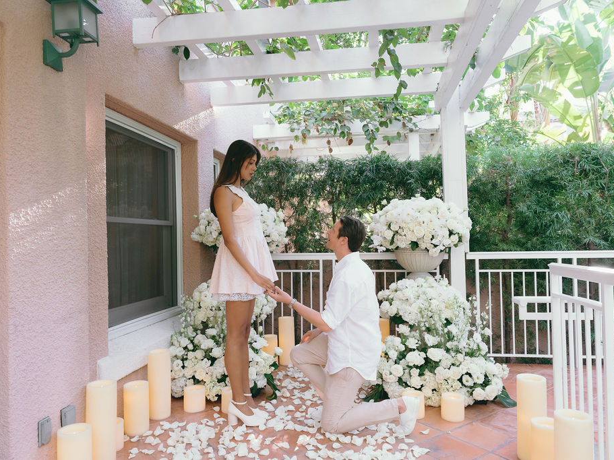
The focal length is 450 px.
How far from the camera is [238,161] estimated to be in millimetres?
2517

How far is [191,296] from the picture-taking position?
365 centimetres

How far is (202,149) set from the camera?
390 cm

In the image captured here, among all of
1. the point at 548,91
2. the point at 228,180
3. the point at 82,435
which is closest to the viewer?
the point at 82,435

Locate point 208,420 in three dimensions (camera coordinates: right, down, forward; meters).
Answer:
(-0.56, 1.10, 2.58)

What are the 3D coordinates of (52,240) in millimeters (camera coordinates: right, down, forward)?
(-1144, 45, 2025)

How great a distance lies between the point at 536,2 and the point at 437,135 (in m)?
3.95

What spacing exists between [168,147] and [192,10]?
111 centimetres

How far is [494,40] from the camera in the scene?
254 cm

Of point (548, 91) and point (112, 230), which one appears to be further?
point (548, 91)

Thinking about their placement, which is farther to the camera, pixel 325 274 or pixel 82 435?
pixel 325 274

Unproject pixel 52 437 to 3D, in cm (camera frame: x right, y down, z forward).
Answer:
(-113, 92, 200)

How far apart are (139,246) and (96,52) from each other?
1294 millimetres

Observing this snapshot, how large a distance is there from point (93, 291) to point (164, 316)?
1046mm

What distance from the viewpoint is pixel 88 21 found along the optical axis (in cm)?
207

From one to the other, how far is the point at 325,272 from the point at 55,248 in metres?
2.76

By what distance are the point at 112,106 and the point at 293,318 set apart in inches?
90.3

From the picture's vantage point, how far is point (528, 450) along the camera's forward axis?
2.09 metres

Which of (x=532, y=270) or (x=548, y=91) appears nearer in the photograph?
(x=532, y=270)

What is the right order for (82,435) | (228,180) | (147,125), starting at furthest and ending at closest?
1. (147,125)
2. (228,180)
3. (82,435)

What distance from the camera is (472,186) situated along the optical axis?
4.18 m

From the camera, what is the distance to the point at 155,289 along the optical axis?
11.1 ft

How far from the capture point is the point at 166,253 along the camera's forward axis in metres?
3.54
